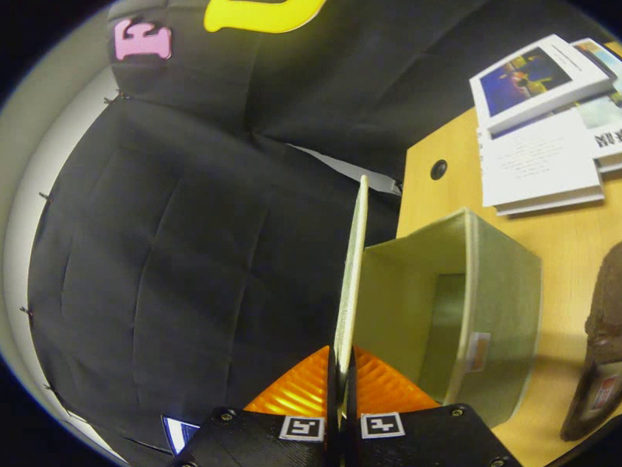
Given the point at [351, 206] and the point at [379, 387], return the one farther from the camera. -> point at [351, 206]
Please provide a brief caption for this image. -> Robot gripper beside a pale green box
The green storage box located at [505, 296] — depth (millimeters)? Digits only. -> 184
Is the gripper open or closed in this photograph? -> The gripper is closed, with its orange fingers pinched around a thin, pale panel.
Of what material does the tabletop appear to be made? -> The tabletop appears to be made of light-coloured wood or a wood-effect laminate.
